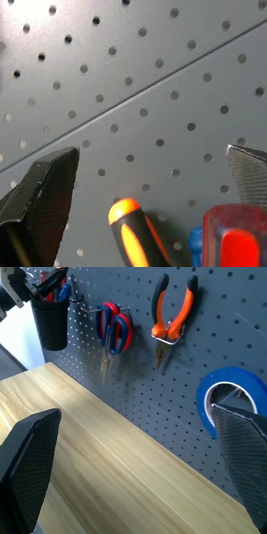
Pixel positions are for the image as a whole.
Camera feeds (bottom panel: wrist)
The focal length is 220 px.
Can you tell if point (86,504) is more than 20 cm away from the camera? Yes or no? yes
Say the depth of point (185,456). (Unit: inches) 18.6 in
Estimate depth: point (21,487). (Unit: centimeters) 6.1 cm
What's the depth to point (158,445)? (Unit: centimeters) 51.5 cm
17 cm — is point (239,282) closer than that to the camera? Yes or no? no
